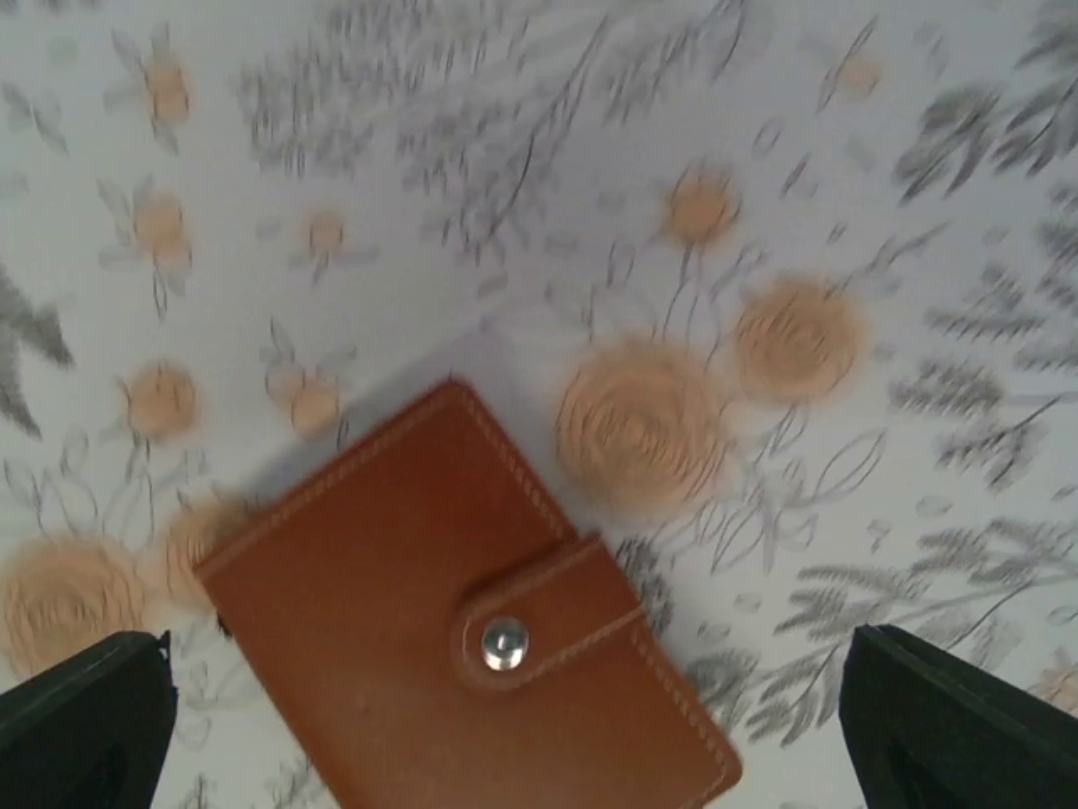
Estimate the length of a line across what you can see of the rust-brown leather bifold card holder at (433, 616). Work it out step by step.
Real size ≈ 8.1 cm
Edges: (312, 760), (618, 566)
Size in pixels = √((618 - 312)² + (760 - 566)²) = 362 px
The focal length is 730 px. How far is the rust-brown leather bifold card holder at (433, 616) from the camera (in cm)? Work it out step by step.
Distance from the camera = focal length × real size / size in pixels = 730 × 8.1 / 362 = 16.3 cm
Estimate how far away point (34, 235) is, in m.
0.180
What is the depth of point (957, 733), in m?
0.073
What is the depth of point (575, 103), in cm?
17.2
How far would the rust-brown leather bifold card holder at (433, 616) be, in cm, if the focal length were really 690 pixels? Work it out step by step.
Distance from the camera = focal length × real size / size in pixels = 690 × 8.1 / 362 = 15.4 cm
